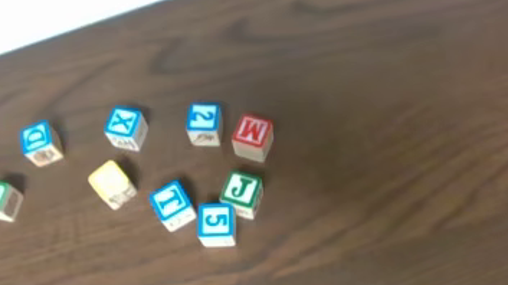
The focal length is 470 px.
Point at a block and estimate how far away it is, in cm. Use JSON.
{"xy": [112, 186], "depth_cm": 43.4}
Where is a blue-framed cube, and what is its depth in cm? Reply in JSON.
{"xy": [42, 150], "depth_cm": 46.6}
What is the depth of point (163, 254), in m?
0.433
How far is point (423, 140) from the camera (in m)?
0.434
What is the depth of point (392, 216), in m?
0.411
